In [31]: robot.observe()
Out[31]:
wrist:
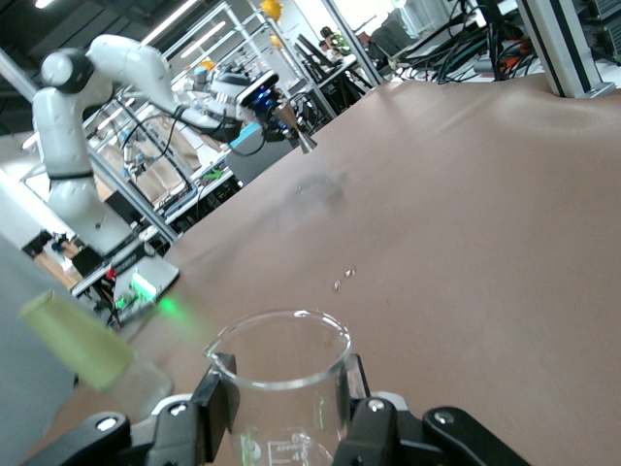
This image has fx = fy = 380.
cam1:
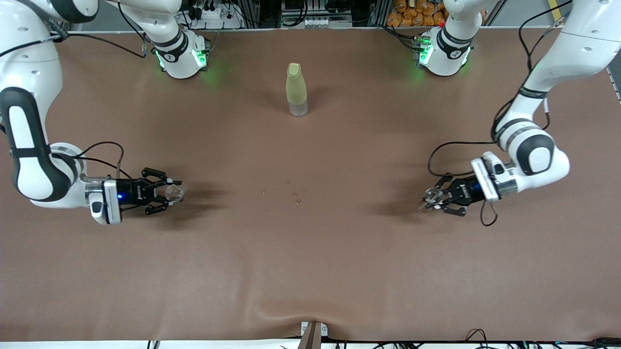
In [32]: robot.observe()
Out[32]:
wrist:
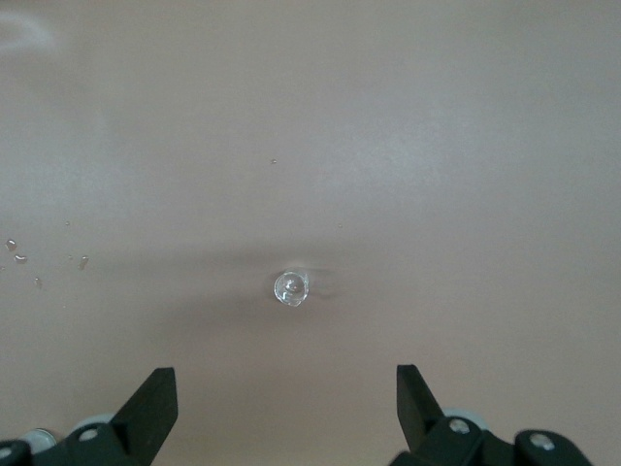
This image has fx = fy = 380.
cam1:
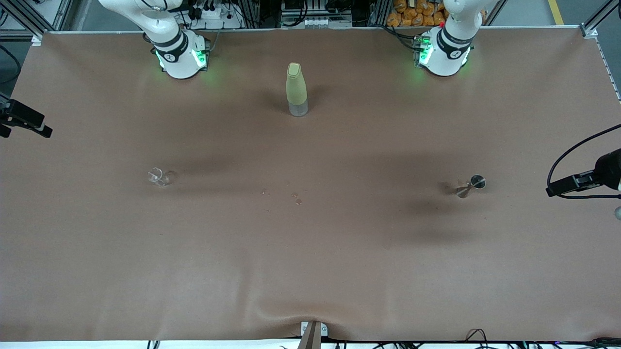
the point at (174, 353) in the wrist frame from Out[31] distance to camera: 69 centimetres
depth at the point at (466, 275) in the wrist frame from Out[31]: 38 centimetres
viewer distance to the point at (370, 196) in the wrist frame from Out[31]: 70 centimetres
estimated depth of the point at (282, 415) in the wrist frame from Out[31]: 13 centimetres
